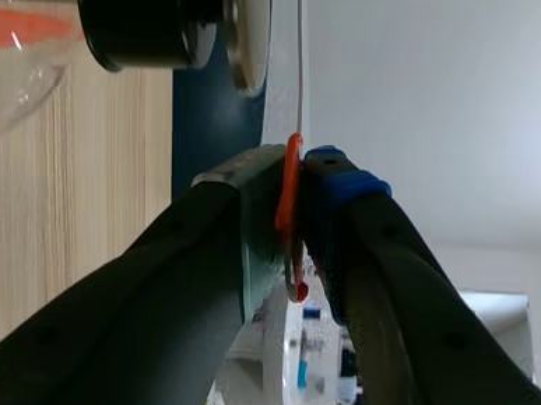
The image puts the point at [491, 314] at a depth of 2.41 m.
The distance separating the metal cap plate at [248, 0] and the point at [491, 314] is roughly 2.55 m.
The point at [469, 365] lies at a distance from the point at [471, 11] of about 1.30 m.
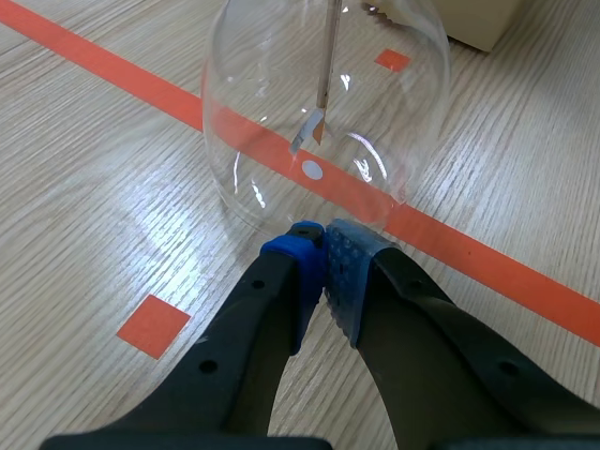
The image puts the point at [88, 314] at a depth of 0.16 m.
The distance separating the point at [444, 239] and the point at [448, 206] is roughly 0.02 m.
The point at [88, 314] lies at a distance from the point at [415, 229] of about 0.14 m.
